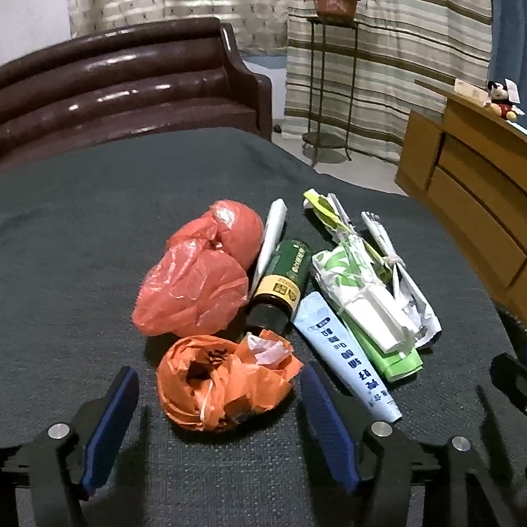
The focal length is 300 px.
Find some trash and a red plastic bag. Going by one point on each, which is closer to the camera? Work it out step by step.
Trash: at (213, 384), depth ≈ 11.1 cm
Red plastic bag: at (194, 291), depth ≈ 13.4 cm
Compare the depths: 11.1 < 13.4
Closer to the camera: trash
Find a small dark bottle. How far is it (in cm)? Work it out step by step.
Position in the image: (275, 299)
Opposite edges: (260, 279), (300, 298)
Size in pixels = √((300 - 260)² + (298 - 279)²) = 44 px
Real size ≈ 2.3 cm
Depth = focal length · real size / size in pixels = 300 · 2.3 / 44 = 15.7 cm
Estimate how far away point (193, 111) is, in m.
1.439
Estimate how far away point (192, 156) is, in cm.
36.7
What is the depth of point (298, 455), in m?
0.113
